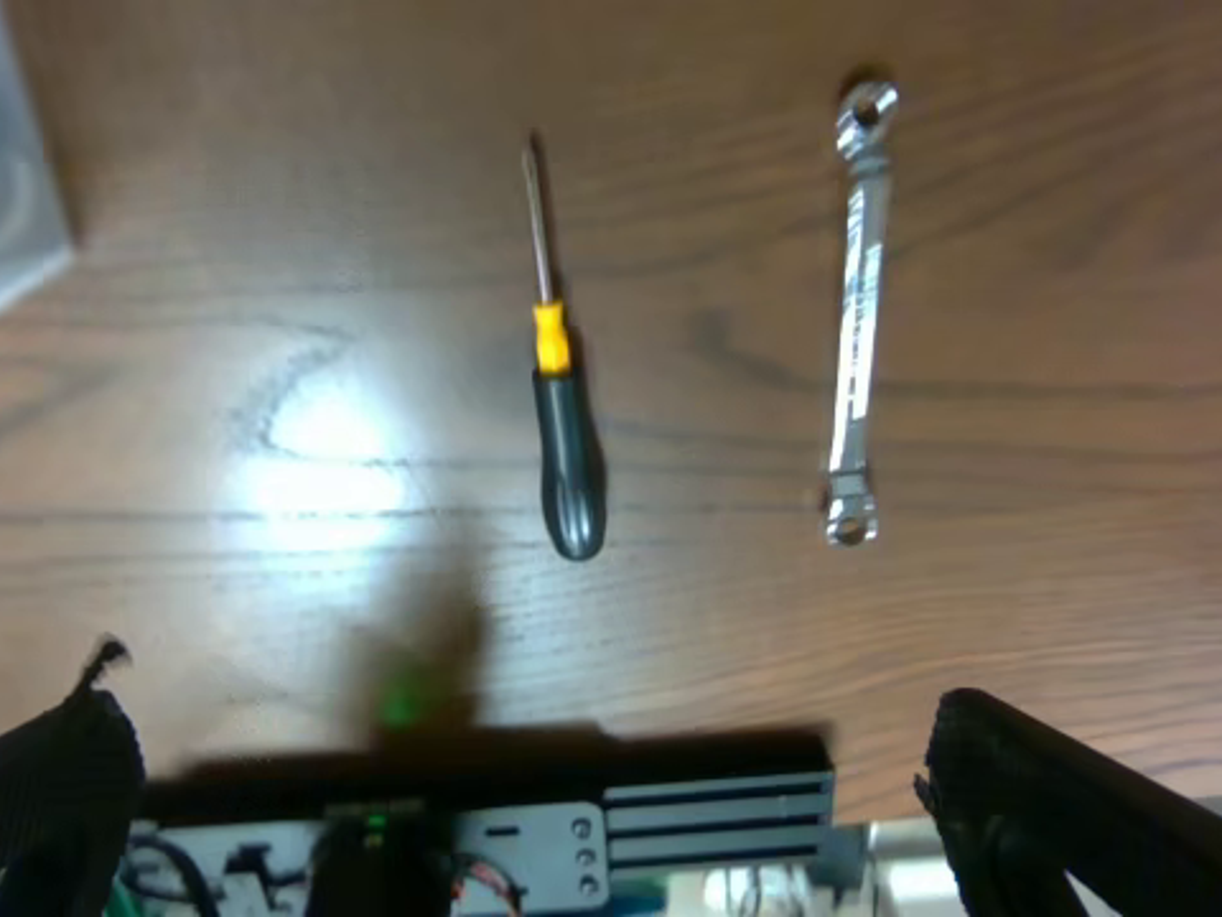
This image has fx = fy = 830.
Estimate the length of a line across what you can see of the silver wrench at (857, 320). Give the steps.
Physical size ≈ 16.6 cm
Endpoints: (847, 546), (869, 83)
Size in the image = √((869 - 847)² + (546 - 83)²) = 464 px
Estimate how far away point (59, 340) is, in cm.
29.2
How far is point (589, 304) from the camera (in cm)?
28.7
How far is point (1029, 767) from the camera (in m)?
0.077
